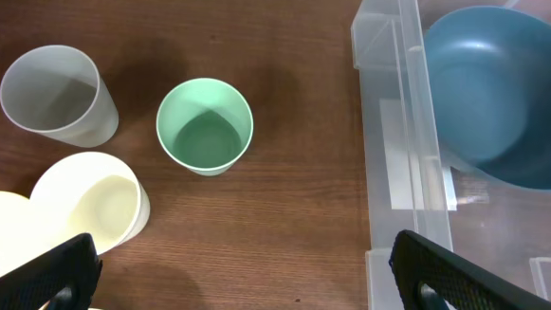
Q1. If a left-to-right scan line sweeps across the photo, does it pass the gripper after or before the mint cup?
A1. after

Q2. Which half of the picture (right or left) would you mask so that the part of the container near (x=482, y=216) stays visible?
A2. left

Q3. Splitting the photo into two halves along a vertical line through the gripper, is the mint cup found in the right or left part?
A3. left

